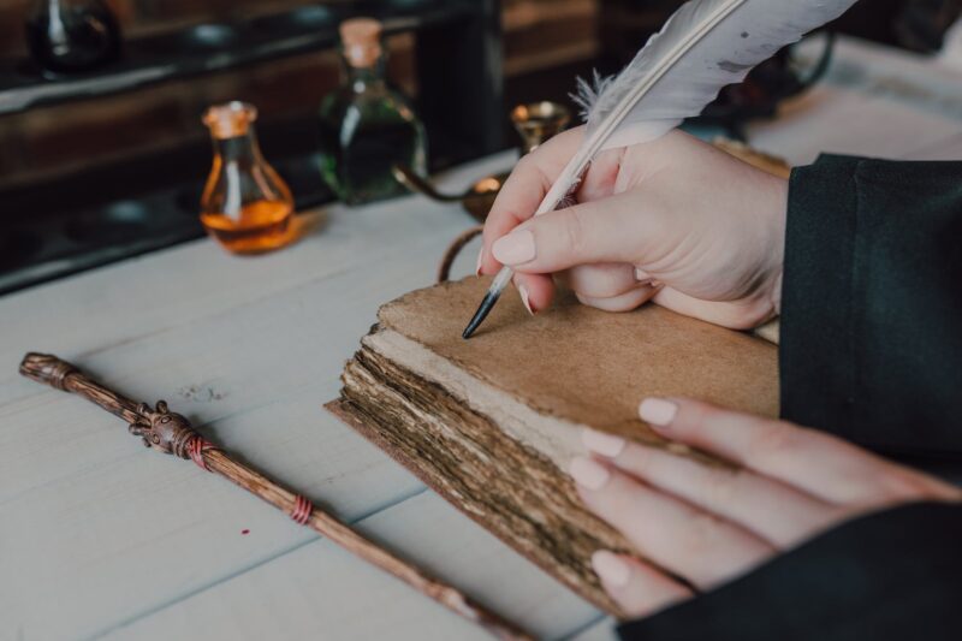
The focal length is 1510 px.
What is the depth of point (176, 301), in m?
0.864
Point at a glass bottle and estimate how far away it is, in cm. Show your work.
Location: (368, 122)
Edge pixels: (361, 18), (373, 199)
Apparent size = √((373 − 361)² + (199 − 18)²) = 181 px
Actual size ≈ 11.4 cm
Distance from the camera = focal length × actual size ÷ apparent size = 1510 × 11.4 ÷ 181 = 95.1 cm
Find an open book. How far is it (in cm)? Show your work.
Location: (533, 404)
Edge pixels: (334, 411), (775, 390)
Apparent size = √((775 − 334)² + (411 − 390)²) = 441 px
Actual size ≈ 19.7 cm
Distance from the camera = focal length × actual size ÷ apparent size = 1510 × 19.7 ÷ 441 = 67.5 cm
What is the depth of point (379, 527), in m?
0.661
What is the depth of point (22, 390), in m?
0.773
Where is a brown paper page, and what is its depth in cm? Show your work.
Location: (592, 354)
Edge pixels: (382, 321), (776, 383)
Apparent size = √((776 − 382)² + (383 − 321)²) = 399 px
Actual size ≈ 18.2 cm
Distance from the camera = focal length × actual size ÷ apparent size = 1510 × 18.2 ÷ 399 = 68.9 cm
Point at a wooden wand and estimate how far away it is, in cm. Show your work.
Location: (255, 482)
Edge pixels: (24, 356), (529, 637)
Apparent size = √((529 − 24)² + (637 − 356)²) = 578 px
Actual size ≈ 26.4 cm
Distance from the camera = focal length × actual size ÷ apparent size = 1510 × 26.4 ÷ 578 = 69.0 cm
